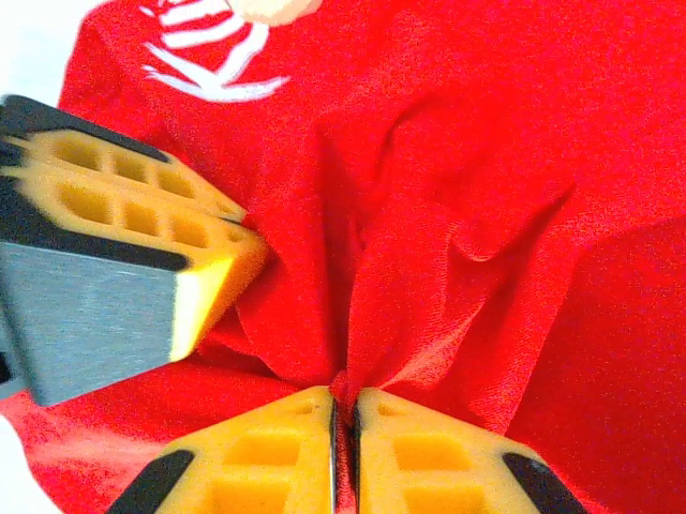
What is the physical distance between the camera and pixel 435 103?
11.8cm

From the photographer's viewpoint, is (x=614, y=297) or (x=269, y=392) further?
(x=269, y=392)

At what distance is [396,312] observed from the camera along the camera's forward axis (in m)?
0.11

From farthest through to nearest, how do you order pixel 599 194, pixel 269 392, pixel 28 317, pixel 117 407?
pixel 117 407 > pixel 269 392 > pixel 599 194 > pixel 28 317

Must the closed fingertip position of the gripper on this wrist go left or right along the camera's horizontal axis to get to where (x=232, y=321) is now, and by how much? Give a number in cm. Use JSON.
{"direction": "left", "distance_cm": 3.5}

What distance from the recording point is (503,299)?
0.11m

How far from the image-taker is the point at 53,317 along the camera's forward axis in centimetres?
8.6

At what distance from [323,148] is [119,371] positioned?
0.08 metres

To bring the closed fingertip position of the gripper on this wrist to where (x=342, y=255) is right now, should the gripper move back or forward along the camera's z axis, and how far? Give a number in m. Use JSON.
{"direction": "forward", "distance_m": 0.031}

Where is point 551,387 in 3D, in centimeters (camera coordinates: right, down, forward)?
(5.5, 3.4, 10.9)

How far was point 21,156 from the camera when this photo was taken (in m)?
0.09

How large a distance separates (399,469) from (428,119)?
0.09m

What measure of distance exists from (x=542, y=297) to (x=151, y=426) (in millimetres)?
135

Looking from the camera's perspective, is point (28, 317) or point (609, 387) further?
point (609, 387)

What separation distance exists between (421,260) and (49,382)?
0.10m

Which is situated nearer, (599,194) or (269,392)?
(599,194)

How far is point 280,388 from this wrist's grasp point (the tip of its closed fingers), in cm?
3.7

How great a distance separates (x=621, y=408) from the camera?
104 millimetres

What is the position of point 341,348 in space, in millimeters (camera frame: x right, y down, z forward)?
(0, 26, 120)

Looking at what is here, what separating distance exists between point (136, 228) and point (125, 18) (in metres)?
0.11

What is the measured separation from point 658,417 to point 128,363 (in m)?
0.13

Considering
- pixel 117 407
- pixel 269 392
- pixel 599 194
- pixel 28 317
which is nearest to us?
pixel 28 317

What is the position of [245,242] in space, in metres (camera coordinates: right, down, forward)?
(-0.026, -0.004, 0.117)

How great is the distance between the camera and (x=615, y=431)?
0.340ft

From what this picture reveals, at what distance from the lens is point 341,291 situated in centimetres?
12.4

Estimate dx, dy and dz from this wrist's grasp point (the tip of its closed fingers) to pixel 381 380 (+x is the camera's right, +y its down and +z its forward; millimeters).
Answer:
(9, -2, 15)

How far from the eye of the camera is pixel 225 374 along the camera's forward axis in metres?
0.14
